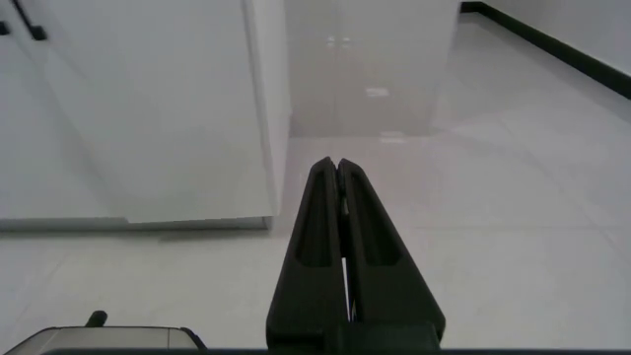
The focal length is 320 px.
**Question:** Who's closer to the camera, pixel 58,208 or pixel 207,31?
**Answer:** pixel 207,31

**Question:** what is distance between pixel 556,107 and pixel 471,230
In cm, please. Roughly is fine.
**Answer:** 84

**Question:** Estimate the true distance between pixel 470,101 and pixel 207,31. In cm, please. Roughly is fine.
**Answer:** 118

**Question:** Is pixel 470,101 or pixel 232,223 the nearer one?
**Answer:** pixel 232,223

